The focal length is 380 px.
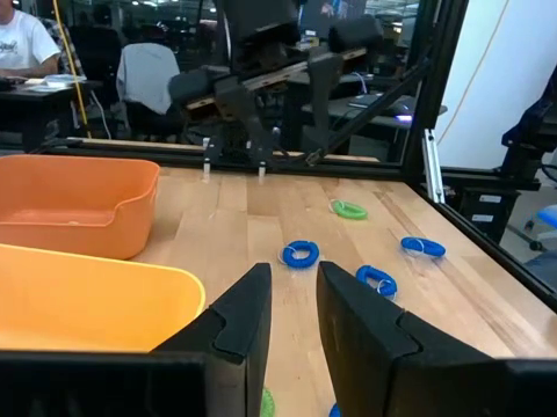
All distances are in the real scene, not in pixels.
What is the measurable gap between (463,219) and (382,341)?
623mm

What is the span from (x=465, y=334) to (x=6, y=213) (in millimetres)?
538

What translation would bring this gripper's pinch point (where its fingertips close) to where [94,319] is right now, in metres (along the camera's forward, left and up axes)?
(0.165, 0.143, -0.064)

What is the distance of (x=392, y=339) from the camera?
0.208 ft

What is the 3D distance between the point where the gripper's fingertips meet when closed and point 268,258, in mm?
345

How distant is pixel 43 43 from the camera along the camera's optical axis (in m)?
1.870

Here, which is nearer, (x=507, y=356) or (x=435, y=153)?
(x=507, y=356)

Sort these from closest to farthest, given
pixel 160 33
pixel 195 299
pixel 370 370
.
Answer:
1. pixel 370 370
2. pixel 195 299
3. pixel 160 33

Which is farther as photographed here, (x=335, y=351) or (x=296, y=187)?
(x=296, y=187)

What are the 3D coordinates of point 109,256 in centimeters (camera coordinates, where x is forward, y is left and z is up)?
(39.9, 18.5, -5.3)

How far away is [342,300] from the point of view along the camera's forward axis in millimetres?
81

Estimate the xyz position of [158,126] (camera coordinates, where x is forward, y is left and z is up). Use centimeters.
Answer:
(253.1, 82.4, 56.0)

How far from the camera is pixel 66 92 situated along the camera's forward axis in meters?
1.985

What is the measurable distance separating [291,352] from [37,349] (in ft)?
0.652

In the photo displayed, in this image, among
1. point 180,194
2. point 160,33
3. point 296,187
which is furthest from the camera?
point 160,33

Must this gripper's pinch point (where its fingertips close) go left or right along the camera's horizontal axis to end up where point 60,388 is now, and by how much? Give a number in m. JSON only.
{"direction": "left", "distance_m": 0.024}

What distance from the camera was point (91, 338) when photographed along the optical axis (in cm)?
28.0

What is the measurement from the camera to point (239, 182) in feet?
2.318

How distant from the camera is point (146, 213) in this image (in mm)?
416

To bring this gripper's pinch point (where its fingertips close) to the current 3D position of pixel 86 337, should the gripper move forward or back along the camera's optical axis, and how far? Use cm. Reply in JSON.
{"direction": "forward", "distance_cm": 17.0}

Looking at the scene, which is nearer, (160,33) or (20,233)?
(20,233)

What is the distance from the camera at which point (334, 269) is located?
0.100 metres

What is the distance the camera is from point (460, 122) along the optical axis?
2.976 metres

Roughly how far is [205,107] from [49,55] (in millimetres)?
2047

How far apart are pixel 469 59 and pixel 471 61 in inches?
0.99

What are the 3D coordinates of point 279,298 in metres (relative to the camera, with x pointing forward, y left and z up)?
(0.382, 0.000, -0.091)

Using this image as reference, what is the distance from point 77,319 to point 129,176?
0.842 ft
